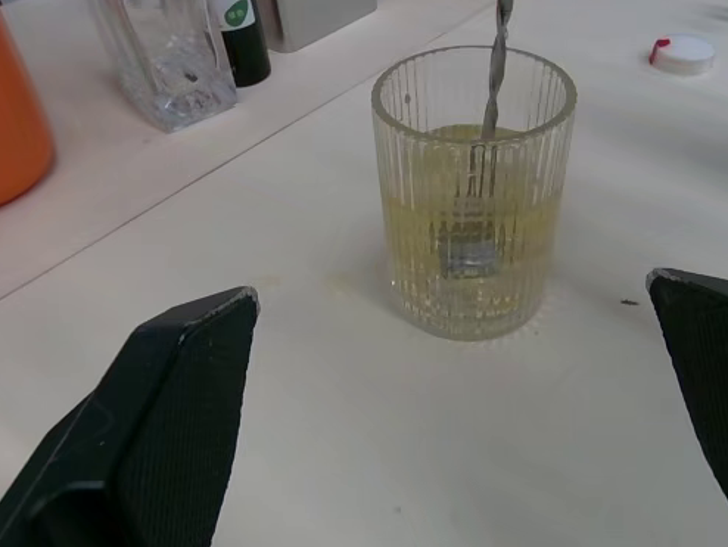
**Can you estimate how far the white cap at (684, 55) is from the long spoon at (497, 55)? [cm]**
around 21.9 cm

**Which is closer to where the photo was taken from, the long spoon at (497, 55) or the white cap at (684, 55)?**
the long spoon

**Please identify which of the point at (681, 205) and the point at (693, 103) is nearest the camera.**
the point at (681, 205)

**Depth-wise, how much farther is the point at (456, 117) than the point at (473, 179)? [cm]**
around 4.8 cm

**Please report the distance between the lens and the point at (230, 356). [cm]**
around 9.0 cm

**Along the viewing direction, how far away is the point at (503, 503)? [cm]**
around 18.6 cm

